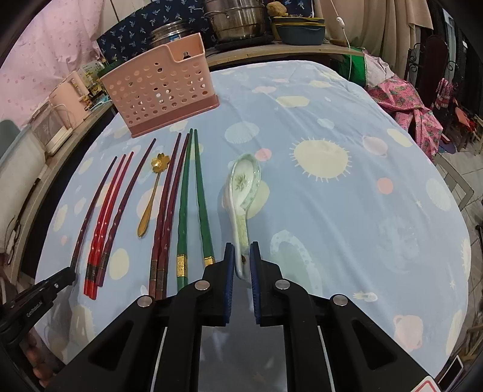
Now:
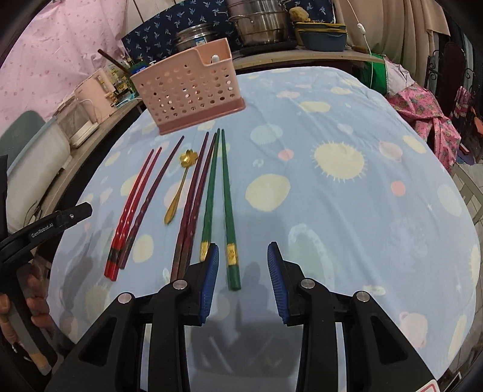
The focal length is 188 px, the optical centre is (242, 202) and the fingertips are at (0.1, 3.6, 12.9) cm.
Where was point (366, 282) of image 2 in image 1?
[356, 289]
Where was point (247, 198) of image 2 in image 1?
[223, 204]
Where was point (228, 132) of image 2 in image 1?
[202, 132]
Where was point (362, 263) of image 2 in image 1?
[351, 269]
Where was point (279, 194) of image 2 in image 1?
[258, 199]
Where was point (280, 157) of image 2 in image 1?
[257, 157]
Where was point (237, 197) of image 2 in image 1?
[212, 204]
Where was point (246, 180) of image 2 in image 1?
[221, 185]
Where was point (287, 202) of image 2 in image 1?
[267, 207]
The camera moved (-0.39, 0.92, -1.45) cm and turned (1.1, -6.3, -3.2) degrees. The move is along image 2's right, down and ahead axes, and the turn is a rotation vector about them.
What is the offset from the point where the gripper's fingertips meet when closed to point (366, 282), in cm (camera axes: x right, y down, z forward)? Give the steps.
In image 1: (356, 289)
Lens distortion: too large to triangulate
Estimated depth: about 11.2 cm
Right of the camera: about 9.6 cm
Down from the camera: about 6.2 cm
From the fingertips = (right, down, depth) - fingertips = (9.6, 6.2, 11.2) - (0.1, 3.6, 12.9) = (9.5, 2.6, -1.7) cm
If I closed now, would that point be between the fingertips? no
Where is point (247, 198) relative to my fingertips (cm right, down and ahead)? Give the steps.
In image 1: (223, 204)
Lens distortion: small
Without the rotation = (223, 204) rotated by (-1.1, 6.3, 3.2) degrees = (244, 207)
Shift in y = 207 - 198 = 9 px, too small to triangulate
Estimated depth: about 19.0 cm
Right of the camera = (x - centre x) * depth / focal length = (247 - 242) * 19.0 / 188 = 0.5 cm
Down from the camera = (y - centre y) * depth / focal length = (198 - 202) * 19.0 / 188 = -0.4 cm
From the fingertips = (right, down, depth) - fingertips = (0.5, -0.4, 19.0) - (0.1, 3.6, 12.9) = (0.4, -4.0, 6.1) cm
If I closed now, would that point be between the fingertips? no
